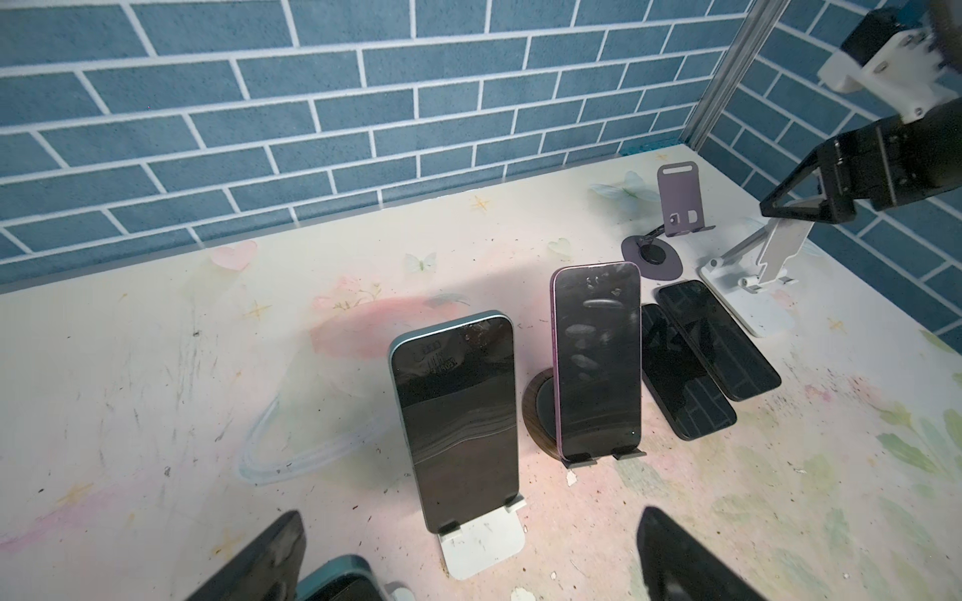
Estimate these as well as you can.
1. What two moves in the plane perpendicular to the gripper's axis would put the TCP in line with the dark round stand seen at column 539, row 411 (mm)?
66 mm to the right, 128 mm down
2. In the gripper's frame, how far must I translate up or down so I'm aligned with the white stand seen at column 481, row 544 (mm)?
176 mm down
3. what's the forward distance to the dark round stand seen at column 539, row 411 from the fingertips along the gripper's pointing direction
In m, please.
about 0.188 m
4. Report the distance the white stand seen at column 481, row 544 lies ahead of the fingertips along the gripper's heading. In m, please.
about 0.099 m
